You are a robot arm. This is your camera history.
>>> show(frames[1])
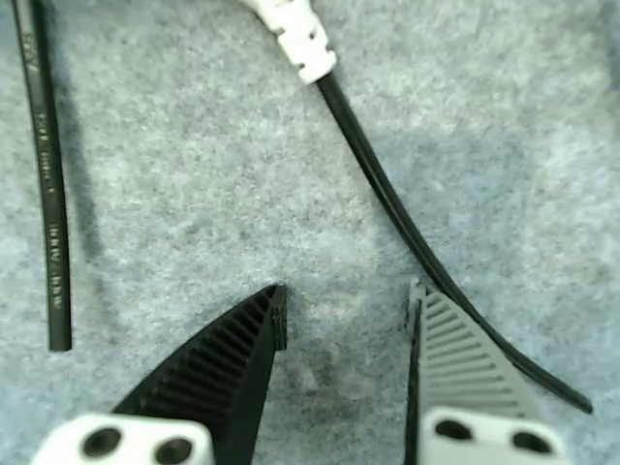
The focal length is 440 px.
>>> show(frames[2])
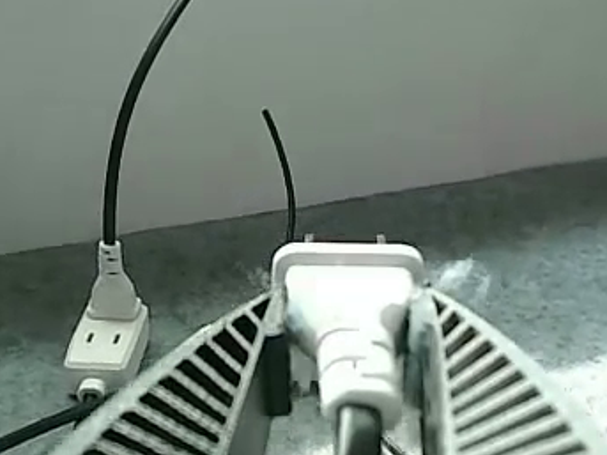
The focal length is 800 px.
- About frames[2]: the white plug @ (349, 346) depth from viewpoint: 12 centimeters
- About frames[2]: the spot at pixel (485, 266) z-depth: 49 centimeters
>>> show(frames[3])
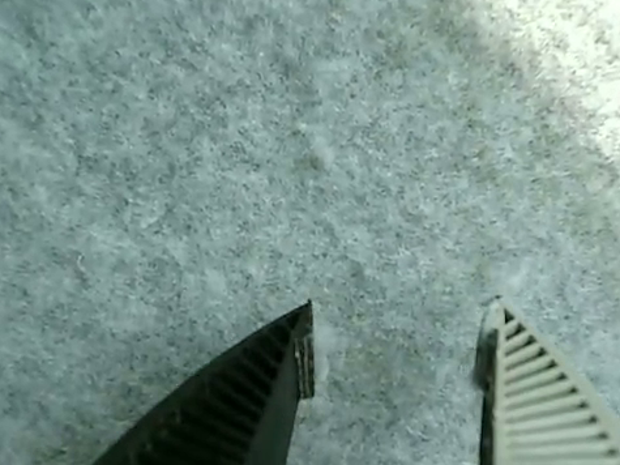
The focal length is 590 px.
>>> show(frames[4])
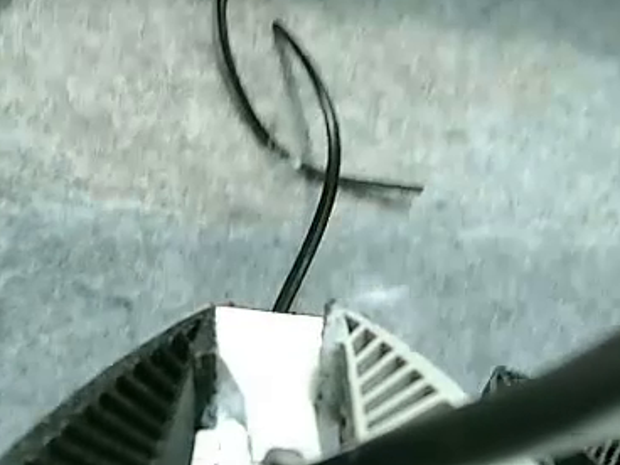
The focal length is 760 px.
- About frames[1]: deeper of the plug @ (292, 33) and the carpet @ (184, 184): the carpet
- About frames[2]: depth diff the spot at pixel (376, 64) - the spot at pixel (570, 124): -11 centimeters
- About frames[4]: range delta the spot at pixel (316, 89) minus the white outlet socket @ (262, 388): 16 centimeters
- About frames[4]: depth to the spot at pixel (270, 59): 28 centimeters
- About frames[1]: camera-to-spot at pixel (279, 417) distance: 14 centimeters
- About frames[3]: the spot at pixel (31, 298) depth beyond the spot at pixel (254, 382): 5 centimeters
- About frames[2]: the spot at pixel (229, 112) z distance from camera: 50 centimeters
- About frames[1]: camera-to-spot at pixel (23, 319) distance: 13 centimeters
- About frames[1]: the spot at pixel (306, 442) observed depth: 15 centimeters
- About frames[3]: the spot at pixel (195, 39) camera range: 14 centimeters
